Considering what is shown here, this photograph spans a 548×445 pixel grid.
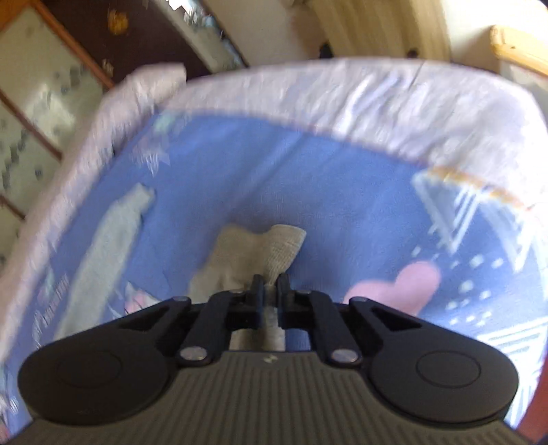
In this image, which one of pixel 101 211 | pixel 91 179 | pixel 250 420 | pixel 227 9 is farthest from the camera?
pixel 227 9

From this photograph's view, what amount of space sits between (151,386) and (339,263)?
0.157 metres

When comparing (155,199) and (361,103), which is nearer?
(361,103)

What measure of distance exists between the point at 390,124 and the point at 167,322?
25.1 centimetres

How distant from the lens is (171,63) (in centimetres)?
213.1

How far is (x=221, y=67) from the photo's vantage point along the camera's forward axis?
2.584 metres

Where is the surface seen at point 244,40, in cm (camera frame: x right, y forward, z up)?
(-21.8, 163.7, 139.6)

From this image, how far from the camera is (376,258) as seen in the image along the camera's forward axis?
0.168m

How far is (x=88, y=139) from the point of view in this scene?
0.716 meters

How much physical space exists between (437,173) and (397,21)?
75.8 centimetres

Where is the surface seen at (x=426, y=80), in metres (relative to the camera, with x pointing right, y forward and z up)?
(0.185, 0.229, 0.165)

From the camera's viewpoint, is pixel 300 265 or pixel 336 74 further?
pixel 336 74

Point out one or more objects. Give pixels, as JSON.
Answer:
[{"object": "ribbed leg cuff", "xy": [274, 246]}]

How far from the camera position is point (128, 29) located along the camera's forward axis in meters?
1.648

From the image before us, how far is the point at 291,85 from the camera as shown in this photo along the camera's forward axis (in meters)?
0.364

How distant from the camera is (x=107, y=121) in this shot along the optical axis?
2.388 feet

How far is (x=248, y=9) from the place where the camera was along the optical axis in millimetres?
1287

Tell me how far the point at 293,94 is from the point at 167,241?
0.267 m
